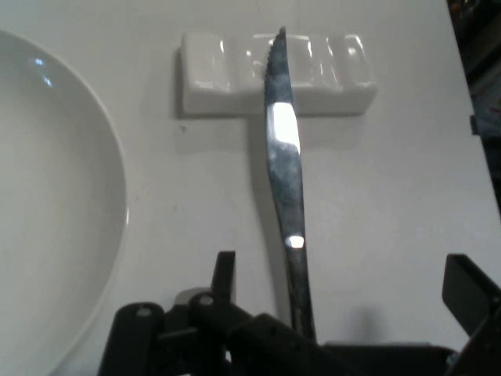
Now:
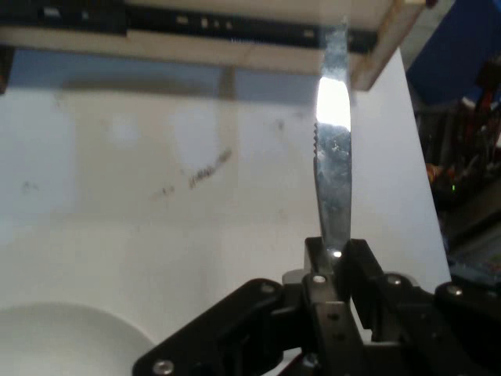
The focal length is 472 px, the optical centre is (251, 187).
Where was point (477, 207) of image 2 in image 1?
[483, 44]
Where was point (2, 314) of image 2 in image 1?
out of view
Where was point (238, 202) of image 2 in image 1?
out of view
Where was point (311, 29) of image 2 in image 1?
out of view
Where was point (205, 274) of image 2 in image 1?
[145, 29]
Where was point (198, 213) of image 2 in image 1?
out of view
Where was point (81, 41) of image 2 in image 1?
out of view
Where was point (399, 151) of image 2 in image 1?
out of view
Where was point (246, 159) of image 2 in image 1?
out of view
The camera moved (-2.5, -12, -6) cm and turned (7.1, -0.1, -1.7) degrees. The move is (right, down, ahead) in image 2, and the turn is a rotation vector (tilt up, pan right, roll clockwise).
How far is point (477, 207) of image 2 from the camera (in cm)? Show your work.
Match in image 1: (483, 44)
Lens distortion: small
Corrected for the turn = (483, 44) rotated by (-7.1, 0.1, 1.7) degrees = (481, 112)
Disparity in y = 112 − 207 = -95 px
Pixels from centre = 112 − 187 = -75 px
Depth = (focal length × move down − pixels from centre × move ahead) / disparity = (472 × (-12) − (-75) × (-6)) / (-95) = (-5664 − 450) / (-95) = -6114 / (-95) = 64.4 cm
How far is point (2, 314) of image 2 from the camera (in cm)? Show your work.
Match in image 1: out of view, so can't triangulate
Depth by eye ≈ 27.8 cm
